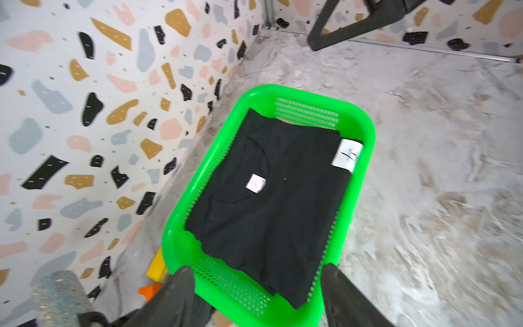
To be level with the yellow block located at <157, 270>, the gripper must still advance 176 mm.
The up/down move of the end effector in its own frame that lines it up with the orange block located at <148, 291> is 266 mm down.
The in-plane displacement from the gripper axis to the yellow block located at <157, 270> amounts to 202 mm left and 246 mm down.
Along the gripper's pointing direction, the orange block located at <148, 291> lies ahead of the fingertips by 151 mm.
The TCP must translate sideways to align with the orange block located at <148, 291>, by 212 mm left.
